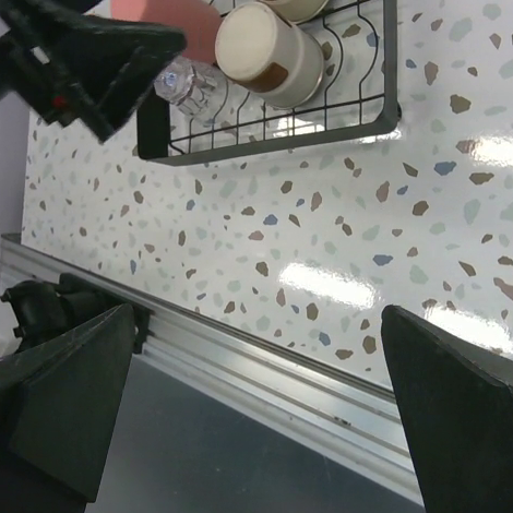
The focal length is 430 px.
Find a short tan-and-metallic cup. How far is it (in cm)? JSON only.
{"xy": [265, 52], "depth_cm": 35.5}
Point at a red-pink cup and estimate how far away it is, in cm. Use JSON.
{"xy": [185, 12], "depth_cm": 43.1}
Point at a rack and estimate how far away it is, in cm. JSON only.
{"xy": [355, 105], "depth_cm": 43.0}
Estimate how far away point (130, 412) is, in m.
0.634
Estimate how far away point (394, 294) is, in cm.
42.3
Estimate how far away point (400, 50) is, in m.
0.405
